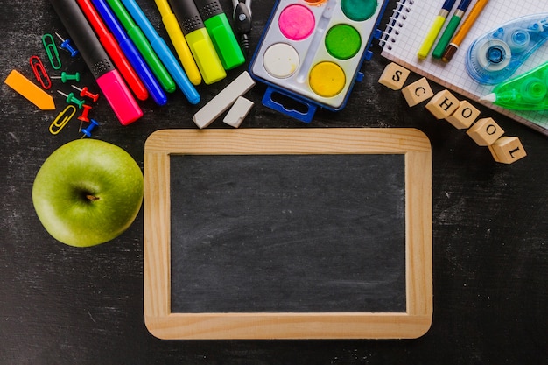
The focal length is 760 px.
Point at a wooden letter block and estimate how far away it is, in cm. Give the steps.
Position in the image: (485, 131)
Edge pixels: (467, 133), (503, 130)
Span in the image = √((503 - 467)² + (133 - 130)²) = 36 px
Real span ≈ 2.7 cm
Distance from the camera = focal length × real span / span in the image = 760 × 2.7 / 36 = 57.0 cm
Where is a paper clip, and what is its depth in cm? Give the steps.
Position in the image: (52, 51)
Edge pixels: (45, 33), (58, 69)
Span in the image = √((58 - 45)² + (69 - 33)²) = 38 px
Real span ≈ 2.9 cm
Distance from the camera = focal length × real span / span in the image = 760 × 2.9 / 38 = 58.0 cm
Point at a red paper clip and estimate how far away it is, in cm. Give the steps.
Position in the image: (40, 72)
Edge pixels: (31, 56), (48, 88)
Span in the image = √((48 - 31)² + (88 - 56)²) = 36 px
Real span ≈ 2.8 cm
Distance from the camera = focal length × real span / span in the image = 760 × 2.8 / 36 = 59.1 cm
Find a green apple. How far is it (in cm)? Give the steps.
Position in the image: (87, 193)
Edge pixels: (40, 221), (137, 164)
Span in the image = √((137 - 40)² + (221 - 164)²) = 113 px
Real span ≈ 7.8 cm
Distance from the camera = focal length × real span / span in the image = 760 × 7.8 / 113 = 52.5 cm
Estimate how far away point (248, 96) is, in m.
0.575
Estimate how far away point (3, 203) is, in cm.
58.0
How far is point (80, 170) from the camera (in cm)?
53.0
